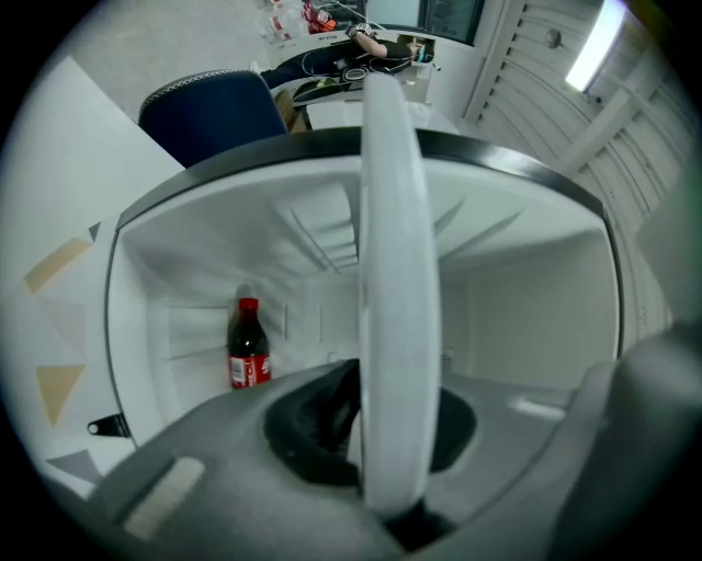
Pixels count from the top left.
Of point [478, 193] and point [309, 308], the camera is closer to point [478, 193].
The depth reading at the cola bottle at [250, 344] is 226 millimeters.
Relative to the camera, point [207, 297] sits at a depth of 198 millimeters.
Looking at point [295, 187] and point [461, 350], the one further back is point [461, 350].
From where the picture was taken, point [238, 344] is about 218 millimeters away.
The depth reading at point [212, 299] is 206 millimeters.
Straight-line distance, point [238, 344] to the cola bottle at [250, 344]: 19 millimeters.
